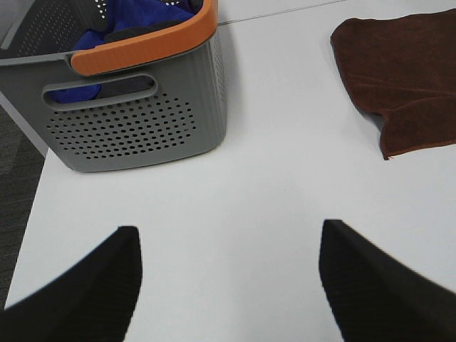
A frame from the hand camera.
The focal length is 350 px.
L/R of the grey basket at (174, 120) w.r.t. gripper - left
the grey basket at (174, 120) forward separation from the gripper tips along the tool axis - 0.305 meters
